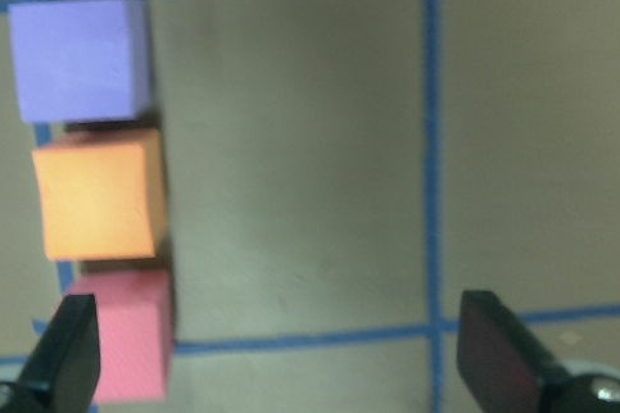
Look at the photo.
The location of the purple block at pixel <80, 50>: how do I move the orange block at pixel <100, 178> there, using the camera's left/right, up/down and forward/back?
Left by 0.6cm / up by 6.6cm / back by 1.8cm
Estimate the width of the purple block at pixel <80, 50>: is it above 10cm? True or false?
False
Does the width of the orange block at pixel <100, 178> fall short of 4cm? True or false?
False
